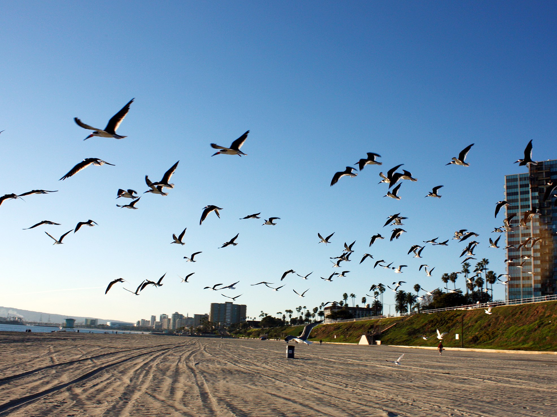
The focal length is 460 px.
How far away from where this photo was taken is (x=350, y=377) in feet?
72.5

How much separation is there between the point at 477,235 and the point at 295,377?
62.8ft

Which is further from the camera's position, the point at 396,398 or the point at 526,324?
the point at 526,324

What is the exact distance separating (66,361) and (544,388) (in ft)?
81.1

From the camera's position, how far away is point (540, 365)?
33.8 meters

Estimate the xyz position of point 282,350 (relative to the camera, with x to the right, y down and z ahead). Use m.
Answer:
(0.52, 17.00, 54.23)

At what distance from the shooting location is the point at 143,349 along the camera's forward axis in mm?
45840

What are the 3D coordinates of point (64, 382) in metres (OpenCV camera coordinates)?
(-7.92, 6.44, 16.88)

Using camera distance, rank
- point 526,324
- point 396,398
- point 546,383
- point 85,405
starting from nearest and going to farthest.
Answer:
point 85,405 < point 396,398 < point 546,383 < point 526,324

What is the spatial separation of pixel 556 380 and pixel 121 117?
22.9 metres

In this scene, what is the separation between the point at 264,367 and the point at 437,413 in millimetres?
15641

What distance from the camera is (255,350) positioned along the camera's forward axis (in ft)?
177

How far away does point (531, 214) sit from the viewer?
27.1 metres

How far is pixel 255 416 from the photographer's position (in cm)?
1130

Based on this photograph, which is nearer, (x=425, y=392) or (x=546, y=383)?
(x=425, y=392)

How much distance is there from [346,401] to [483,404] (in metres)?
4.19

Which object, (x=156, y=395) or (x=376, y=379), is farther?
(x=376, y=379)

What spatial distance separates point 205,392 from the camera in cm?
1509

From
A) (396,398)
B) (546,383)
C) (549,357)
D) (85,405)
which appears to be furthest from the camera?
(549,357)

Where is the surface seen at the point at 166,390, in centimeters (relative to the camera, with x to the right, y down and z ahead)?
(-375, 612, 1526)

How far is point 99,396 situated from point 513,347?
2458 inches

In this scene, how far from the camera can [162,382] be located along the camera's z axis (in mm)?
17674

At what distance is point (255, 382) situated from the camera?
18.7 metres
